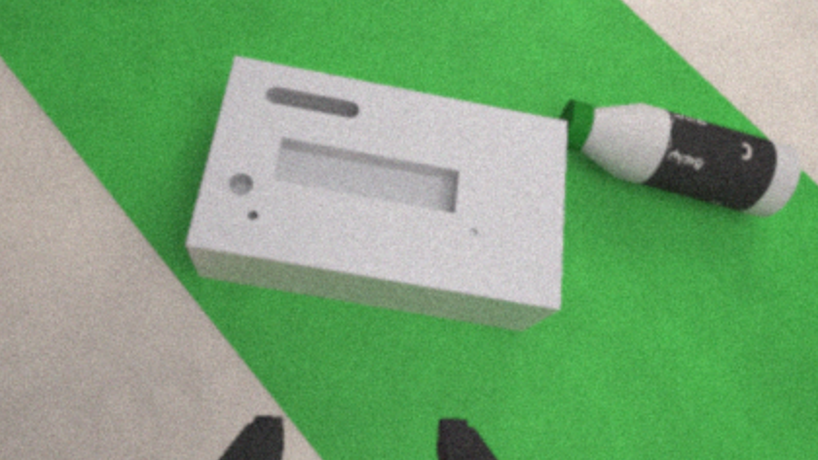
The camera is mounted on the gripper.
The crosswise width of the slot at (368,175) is 2.5cm.
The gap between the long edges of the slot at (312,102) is 1.0cm.
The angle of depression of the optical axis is 67 deg.
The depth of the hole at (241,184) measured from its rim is 1.3cm.
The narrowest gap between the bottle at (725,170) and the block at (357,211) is 1.0cm.
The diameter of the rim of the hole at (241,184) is 1.2cm.
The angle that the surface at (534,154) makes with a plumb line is 90 deg.
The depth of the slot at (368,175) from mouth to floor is 1.3cm.
